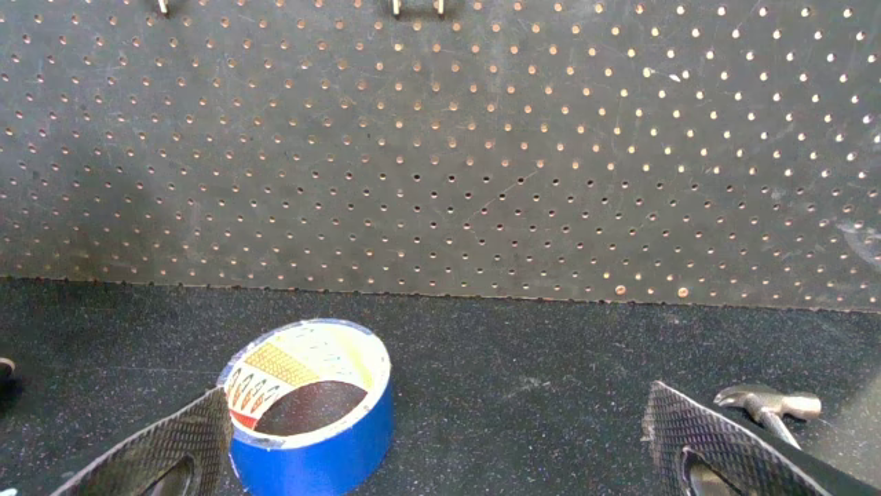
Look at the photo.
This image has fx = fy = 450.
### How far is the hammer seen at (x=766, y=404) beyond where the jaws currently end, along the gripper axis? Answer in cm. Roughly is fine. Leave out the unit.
12

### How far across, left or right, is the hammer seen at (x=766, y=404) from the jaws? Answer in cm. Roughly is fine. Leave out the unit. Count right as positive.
+19

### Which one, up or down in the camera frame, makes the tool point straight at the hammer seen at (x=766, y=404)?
down

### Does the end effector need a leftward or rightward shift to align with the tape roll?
left

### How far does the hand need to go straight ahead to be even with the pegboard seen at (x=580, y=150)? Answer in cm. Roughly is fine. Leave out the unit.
24

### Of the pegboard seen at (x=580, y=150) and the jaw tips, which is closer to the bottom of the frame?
the jaw tips

